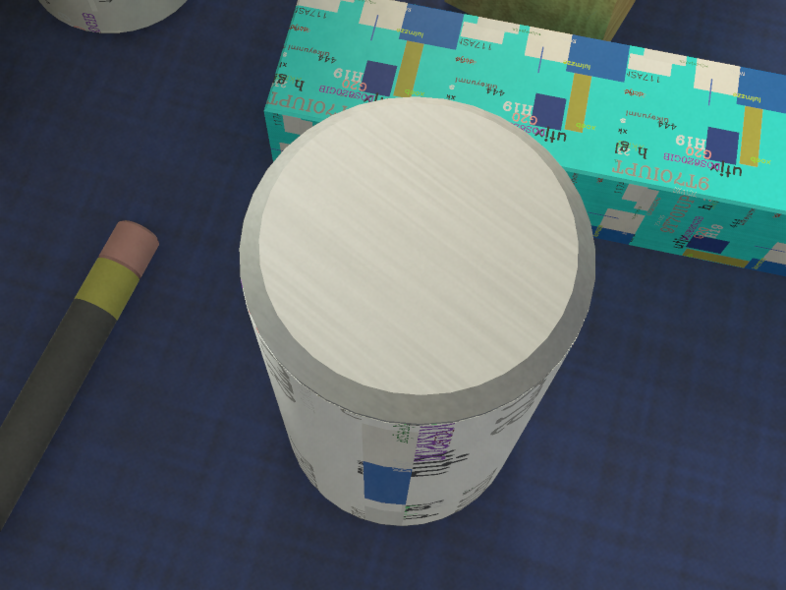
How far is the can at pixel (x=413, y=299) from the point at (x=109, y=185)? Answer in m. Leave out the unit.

0.175

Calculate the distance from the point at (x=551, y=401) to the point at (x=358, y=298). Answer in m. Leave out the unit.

0.135

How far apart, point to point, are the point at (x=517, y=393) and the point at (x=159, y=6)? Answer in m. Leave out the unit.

0.216

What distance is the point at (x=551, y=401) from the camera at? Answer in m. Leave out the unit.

0.298

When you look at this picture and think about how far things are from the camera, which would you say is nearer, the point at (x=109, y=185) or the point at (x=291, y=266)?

point at (x=291, y=266)

